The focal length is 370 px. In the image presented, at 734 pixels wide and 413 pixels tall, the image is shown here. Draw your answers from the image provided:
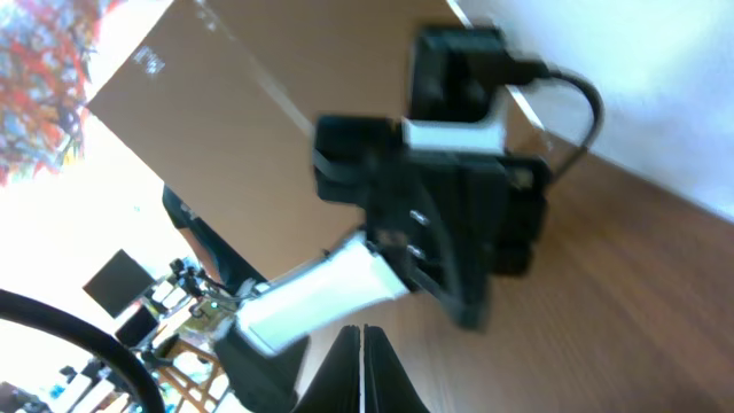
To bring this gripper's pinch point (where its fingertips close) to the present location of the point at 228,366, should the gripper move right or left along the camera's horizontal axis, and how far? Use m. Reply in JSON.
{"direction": "left", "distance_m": 0.140}

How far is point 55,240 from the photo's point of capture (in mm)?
2453

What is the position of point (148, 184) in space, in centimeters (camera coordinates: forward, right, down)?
(234.8, -136.5, -13.4)

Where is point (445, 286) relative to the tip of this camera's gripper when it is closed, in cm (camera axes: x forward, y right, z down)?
(5.8, 3.4, -0.2)

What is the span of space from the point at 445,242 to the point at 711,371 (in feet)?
1.138

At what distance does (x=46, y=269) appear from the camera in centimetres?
251.1

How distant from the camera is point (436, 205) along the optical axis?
0.547 feet

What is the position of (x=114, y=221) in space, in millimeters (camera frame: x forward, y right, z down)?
(2426, -1640, 110)

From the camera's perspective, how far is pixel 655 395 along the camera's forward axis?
339 millimetres

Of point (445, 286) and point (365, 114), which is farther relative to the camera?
point (365, 114)

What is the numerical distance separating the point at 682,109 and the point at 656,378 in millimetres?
265

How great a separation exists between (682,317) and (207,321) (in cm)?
223.1

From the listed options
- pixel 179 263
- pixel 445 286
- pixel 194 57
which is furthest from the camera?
pixel 179 263

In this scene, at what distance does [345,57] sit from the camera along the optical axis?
2.816 ft

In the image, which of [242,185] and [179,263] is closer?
[242,185]

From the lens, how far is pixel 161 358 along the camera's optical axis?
7.025 feet

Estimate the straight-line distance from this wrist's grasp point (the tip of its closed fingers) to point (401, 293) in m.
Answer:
0.233

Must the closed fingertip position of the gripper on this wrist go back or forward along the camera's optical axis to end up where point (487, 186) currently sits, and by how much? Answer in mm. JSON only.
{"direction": "forward", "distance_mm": 78}

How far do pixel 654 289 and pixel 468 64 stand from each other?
402mm

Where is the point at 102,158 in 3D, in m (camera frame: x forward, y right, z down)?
(2.294, -1.623, -0.288)

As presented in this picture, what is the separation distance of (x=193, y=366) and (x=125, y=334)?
0.554 m

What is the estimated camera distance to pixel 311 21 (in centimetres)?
82.7

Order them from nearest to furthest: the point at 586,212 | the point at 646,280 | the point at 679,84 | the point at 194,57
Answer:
the point at 679,84, the point at 646,280, the point at 586,212, the point at 194,57

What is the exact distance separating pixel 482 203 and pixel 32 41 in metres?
2.842

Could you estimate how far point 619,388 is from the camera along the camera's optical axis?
14.28 inches

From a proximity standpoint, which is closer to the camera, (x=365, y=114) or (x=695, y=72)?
(x=695, y=72)

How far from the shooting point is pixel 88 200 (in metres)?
2.379
